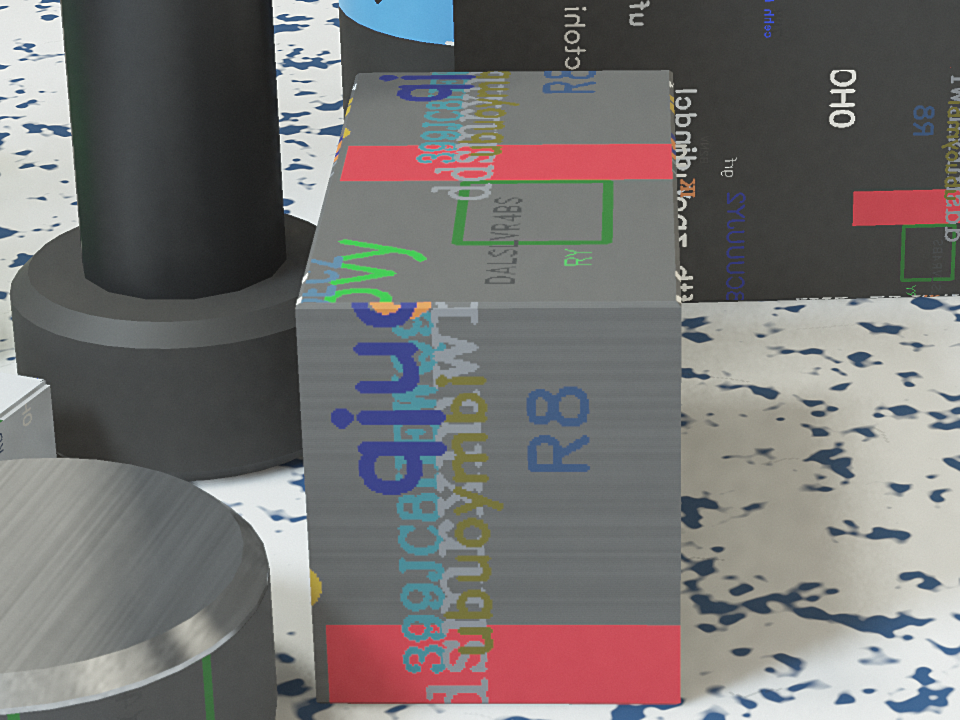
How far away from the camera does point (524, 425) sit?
50.4 cm

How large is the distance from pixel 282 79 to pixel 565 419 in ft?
1.16

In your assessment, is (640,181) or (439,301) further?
(640,181)

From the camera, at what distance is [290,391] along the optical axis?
0.61 meters

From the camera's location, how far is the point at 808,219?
67.8cm

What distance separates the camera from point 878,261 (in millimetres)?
682

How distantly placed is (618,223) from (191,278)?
0.370ft

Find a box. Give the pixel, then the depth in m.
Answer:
(496, 392), 0.502 m

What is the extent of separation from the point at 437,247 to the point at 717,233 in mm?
172

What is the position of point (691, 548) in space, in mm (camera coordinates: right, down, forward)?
(40, 36, 578)

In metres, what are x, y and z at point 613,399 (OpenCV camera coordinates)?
(0.022, 0.007, 0.501)

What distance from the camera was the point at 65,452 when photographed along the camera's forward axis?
61.3 cm

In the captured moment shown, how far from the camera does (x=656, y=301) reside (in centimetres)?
49.4

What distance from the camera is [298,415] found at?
2.000 feet

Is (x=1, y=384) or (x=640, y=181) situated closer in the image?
(x=640, y=181)

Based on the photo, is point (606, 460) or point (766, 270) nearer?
point (606, 460)

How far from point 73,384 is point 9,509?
0.08 m

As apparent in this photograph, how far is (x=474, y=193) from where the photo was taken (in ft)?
1.78
